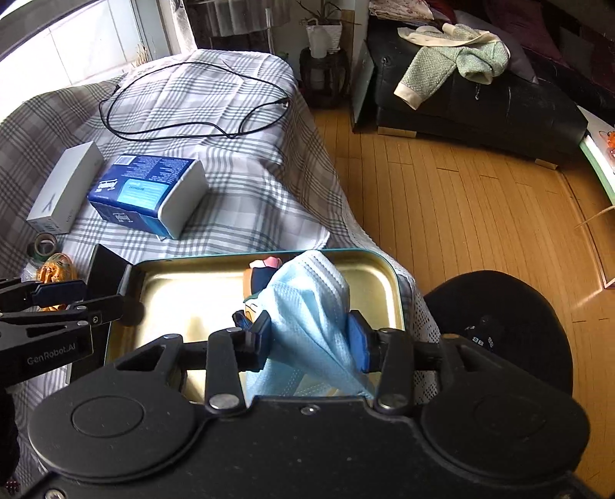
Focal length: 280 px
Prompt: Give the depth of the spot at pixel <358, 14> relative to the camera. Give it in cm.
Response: Somewhere near 86.1 cm.

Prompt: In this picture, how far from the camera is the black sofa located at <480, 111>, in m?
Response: 0.823 m or so.

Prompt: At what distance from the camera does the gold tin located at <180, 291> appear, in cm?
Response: The gold tin located at <180, 291> sits about 30.4 cm away.

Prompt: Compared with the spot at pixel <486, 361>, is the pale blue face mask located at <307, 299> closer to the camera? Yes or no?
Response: No

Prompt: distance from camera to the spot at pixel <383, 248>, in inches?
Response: Somewhere near 31.4 in.

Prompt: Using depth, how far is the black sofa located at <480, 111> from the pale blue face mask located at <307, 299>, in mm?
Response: Straight line: 1066 mm.

